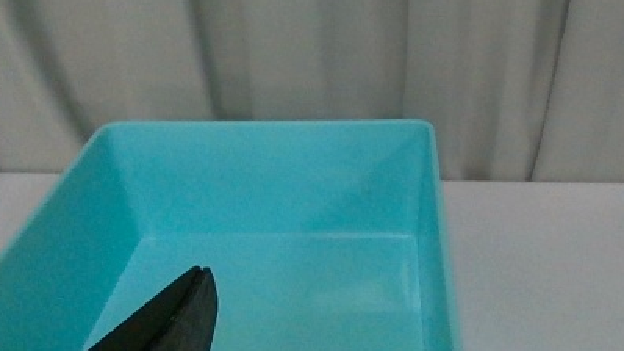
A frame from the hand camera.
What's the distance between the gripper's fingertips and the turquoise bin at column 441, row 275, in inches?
9.4
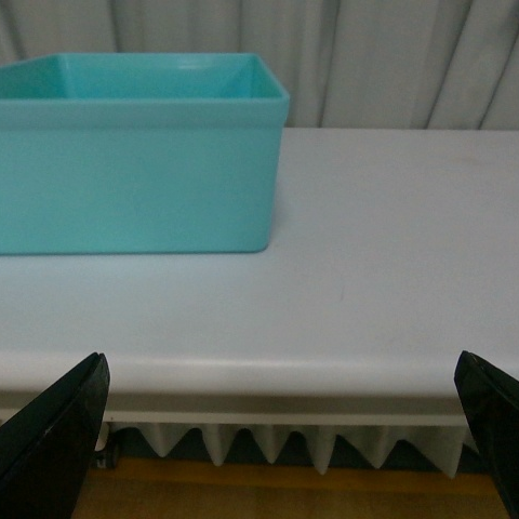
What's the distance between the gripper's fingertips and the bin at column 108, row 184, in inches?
8.8
